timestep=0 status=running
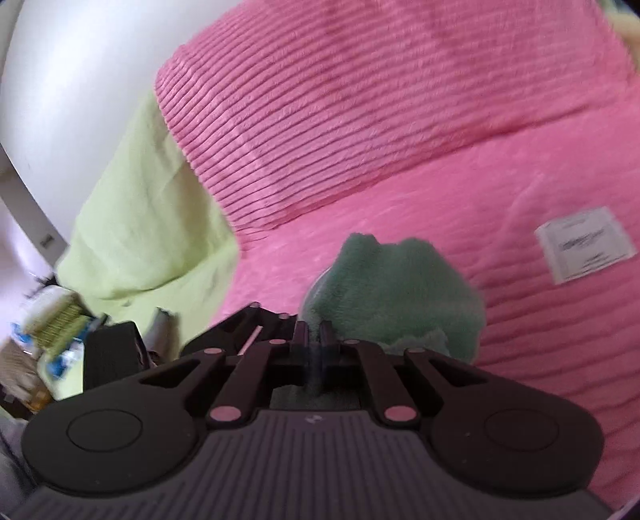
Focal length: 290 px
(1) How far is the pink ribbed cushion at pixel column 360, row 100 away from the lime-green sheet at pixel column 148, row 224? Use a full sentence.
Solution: The 3D distance between the pink ribbed cushion at pixel column 360, row 100 and the lime-green sheet at pixel column 148, row 224 comes to 65.8 centimeters.
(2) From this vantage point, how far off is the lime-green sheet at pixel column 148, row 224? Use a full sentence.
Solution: The z-distance from the camera to the lime-green sheet at pixel column 148, row 224 is 75.5 centimeters.
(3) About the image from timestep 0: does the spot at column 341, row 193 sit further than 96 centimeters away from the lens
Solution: No.
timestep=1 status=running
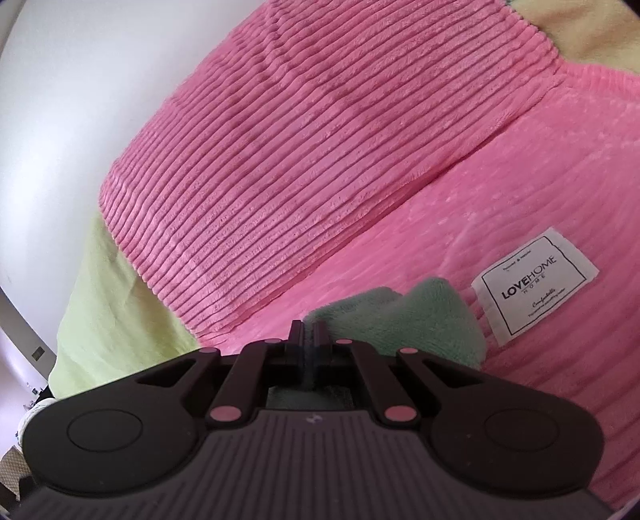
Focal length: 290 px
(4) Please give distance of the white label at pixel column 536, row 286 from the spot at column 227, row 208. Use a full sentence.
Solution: The vector from the white label at pixel column 536, row 286 to the spot at column 227, row 208 has a length of 42.7 centimeters.
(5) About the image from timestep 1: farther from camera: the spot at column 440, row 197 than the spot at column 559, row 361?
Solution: Yes.
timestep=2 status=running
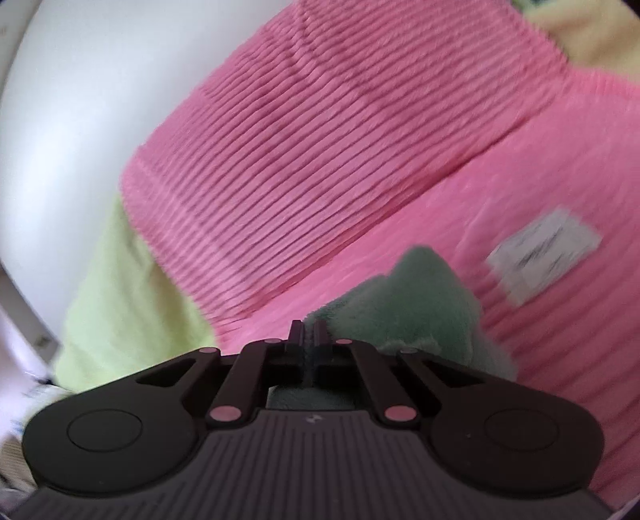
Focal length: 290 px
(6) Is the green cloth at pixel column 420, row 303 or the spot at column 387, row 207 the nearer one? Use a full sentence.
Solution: Of the two, the green cloth at pixel column 420, row 303 and the spot at column 387, row 207, the one nearest the camera is the green cloth at pixel column 420, row 303.
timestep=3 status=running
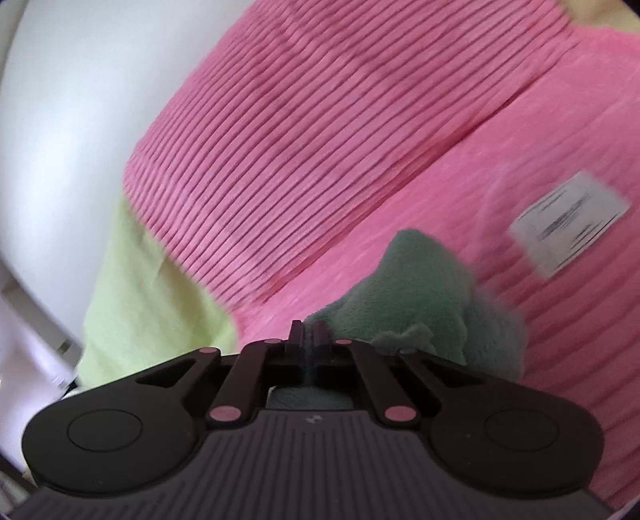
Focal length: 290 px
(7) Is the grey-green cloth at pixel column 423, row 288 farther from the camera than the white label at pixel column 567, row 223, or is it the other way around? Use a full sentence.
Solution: Seen from the camera, of the grey-green cloth at pixel column 423, row 288 and the white label at pixel column 567, row 223 the further one is the white label.
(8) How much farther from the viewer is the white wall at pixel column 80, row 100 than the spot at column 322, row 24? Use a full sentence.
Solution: Seen from the camera, the white wall at pixel column 80, row 100 lies further off than the spot at column 322, row 24 by about 36.4 centimeters.
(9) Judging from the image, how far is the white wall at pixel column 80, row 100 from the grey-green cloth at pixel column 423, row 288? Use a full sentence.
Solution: The distance of the white wall at pixel column 80, row 100 from the grey-green cloth at pixel column 423, row 288 is about 122.9 centimeters.
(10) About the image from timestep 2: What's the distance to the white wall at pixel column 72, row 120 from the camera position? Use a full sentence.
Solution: From the lens, the white wall at pixel column 72, row 120 is about 78.9 centimeters away.
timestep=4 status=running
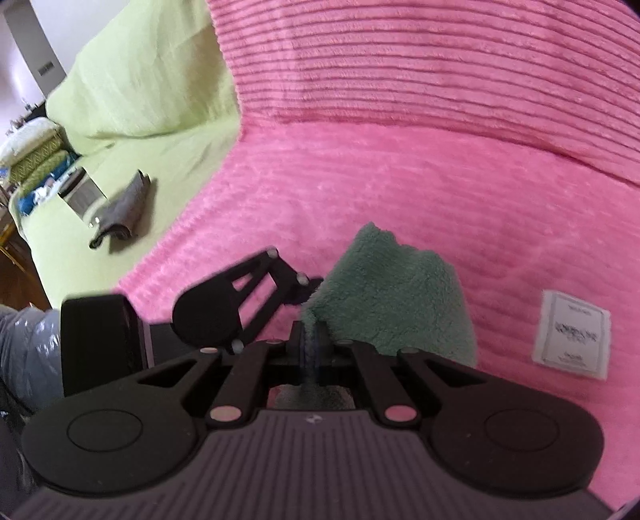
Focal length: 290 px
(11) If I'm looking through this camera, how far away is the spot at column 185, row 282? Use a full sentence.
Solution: Looking through the camera, the spot at column 185, row 282 is about 34.4 centimeters away.
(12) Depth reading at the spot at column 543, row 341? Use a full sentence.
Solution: The z-distance from the camera to the spot at column 543, row 341 is 18.4 centimeters.
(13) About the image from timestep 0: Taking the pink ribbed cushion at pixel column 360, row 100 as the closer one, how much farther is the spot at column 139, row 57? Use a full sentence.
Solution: Measured from the camera, the spot at column 139, row 57 sits behind the pink ribbed cushion at pixel column 360, row 100 by 29.4 centimeters.
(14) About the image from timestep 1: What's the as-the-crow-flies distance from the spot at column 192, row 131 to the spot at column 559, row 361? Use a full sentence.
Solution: The segment joining the spot at column 192, row 131 and the spot at column 559, row 361 has a length of 53.1 centimeters.
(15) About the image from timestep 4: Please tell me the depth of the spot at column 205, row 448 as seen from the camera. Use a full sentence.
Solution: The depth of the spot at column 205, row 448 is 4.4 centimeters.
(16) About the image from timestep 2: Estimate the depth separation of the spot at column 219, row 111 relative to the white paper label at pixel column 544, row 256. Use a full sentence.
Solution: Subtracting the depth of the white paper label at pixel column 544, row 256 from that of the spot at column 219, row 111 gives 28.5 centimeters.
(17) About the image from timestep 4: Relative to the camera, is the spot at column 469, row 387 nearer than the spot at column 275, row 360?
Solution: Yes.
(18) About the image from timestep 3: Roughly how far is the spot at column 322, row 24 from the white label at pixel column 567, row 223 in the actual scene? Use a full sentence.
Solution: In the real scene, the spot at column 322, row 24 and the white label at pixel column 567, row 223 are separated by 43.1 centimeters, point to point.
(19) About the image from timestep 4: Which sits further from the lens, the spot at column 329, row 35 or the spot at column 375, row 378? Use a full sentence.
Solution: For the spot at column 375, row 378 versus the spot at column 329, row 35, the deeper object is the spot at column 329, row 35.
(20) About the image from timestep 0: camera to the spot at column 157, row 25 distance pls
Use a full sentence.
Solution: Looking through the camera, the spot at column 157, row 25 is about 62.6 centimeters away.
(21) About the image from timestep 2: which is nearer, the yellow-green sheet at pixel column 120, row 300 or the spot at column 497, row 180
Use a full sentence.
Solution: Looking at the yellow-green sheet at pixel column 120, row 300 and the spot at column 497, row 180, what sits nearer the lens is the spot at column 497, row 180.
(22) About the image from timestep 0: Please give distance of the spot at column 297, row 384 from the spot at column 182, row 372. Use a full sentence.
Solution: As the crow flies, the spot at column 297, row 384 to the spot at column 182, row 372 is 3.6 centimeters.
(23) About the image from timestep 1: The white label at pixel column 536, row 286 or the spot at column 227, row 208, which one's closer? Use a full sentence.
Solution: Checking the spot at column 227, row 208 against the white label at pixel column 536, row 286, the one with less depth is the white label at pixel column 536, row 286.
